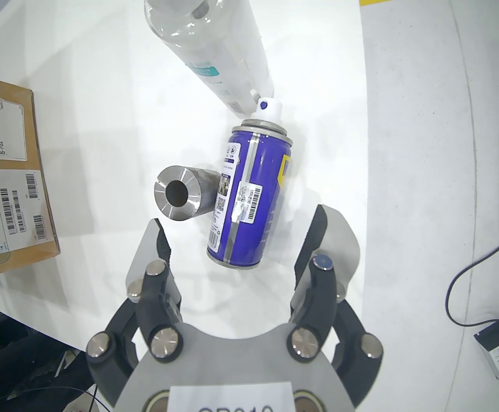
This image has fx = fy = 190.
- With a dark bar growing down from the image's top, would the white bottle @ (215, 36) stay uncovered longer than the short metal cylinder @ (195, 195)?
A: no B: yes
- A
- In a top-to-bottom list of what's in the photo, would the white bottle @ (215, 36) be placed after the short metal cylinder @ (195, 195)?
A: no B: yes
- A
